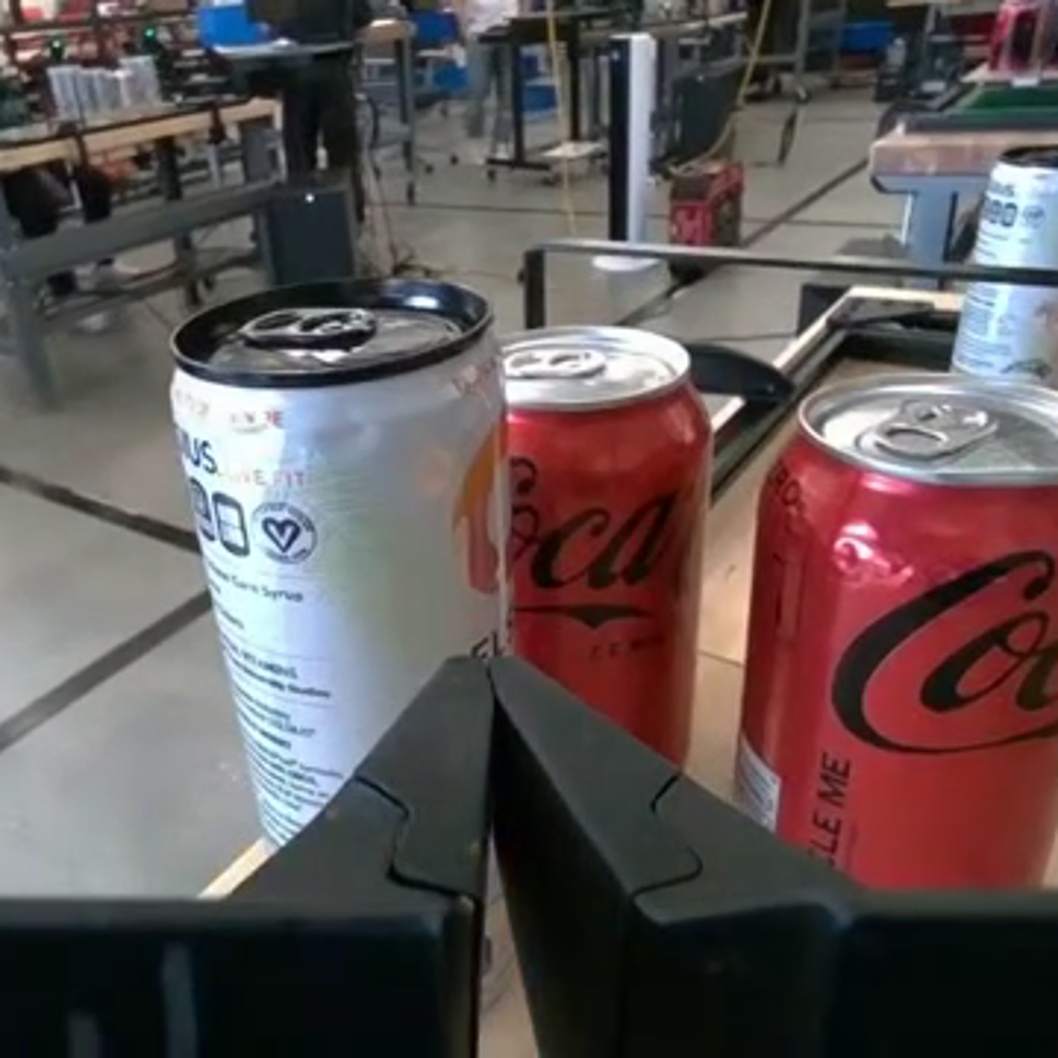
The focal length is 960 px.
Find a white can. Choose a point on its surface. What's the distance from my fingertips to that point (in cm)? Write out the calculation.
Where the fingertips would meet: at (491, 704), depth ≈ 11.0 cm
White can: at (333, 559), depth ≈ 15.1 cm
Forward = object depth − fingertip depth = 15.1 − 11.0 = 4.1 cm
Right of the fingertips ≈ -2.1 cm
Down from the fingertips ≈ -1.6 cm
Distance = √(forward² + right² + down²) = √(4.1² + (-2.1)² + (-1.6)²) = 4.9 cm
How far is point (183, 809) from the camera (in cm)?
155.4
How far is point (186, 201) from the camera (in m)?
3.476
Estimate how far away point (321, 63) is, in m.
3.701
